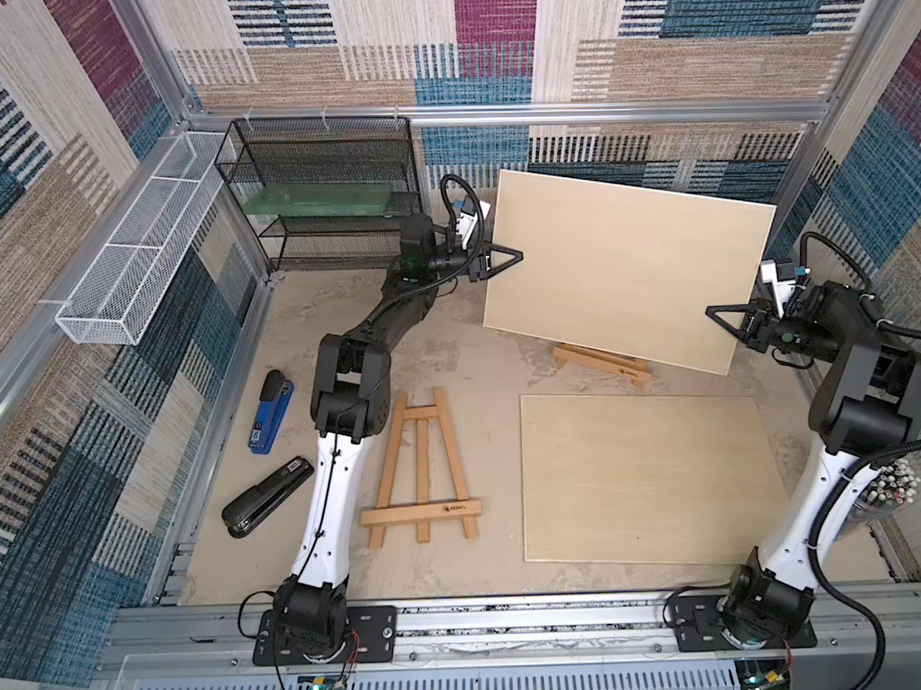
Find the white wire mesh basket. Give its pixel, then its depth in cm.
(120, 286), 73.2 cm
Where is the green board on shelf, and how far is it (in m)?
(276, 198), 1.007 m
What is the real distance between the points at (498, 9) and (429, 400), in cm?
69.1
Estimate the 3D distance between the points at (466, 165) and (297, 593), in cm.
81.3
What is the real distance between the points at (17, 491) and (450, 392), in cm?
63.2
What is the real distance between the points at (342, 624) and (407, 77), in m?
0.873
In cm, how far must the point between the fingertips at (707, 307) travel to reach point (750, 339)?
8.8
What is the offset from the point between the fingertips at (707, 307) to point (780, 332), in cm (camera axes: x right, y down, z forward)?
9.2, 4.1, -5.8
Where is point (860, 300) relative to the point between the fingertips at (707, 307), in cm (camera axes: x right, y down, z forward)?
14.7, -0.8, -16.0
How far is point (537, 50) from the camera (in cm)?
88.6
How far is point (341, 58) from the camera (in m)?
0.883
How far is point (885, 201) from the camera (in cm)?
85.6
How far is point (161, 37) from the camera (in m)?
0.852
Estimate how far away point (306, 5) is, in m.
0.816
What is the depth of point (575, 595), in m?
0.812
